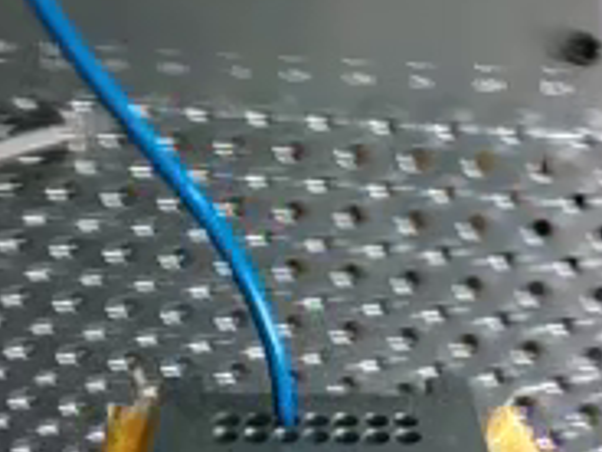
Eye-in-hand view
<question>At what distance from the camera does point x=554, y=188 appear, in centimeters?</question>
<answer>30.6</answer>
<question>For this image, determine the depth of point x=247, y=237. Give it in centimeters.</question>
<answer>33.2</answer>
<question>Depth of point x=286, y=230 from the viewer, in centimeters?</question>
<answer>32.7</answer>
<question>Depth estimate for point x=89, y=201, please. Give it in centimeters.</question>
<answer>33.9</answer>
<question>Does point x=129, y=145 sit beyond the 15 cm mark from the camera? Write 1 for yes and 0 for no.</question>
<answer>1</answer>
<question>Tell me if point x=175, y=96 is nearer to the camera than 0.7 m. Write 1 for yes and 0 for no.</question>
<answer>1</answer>
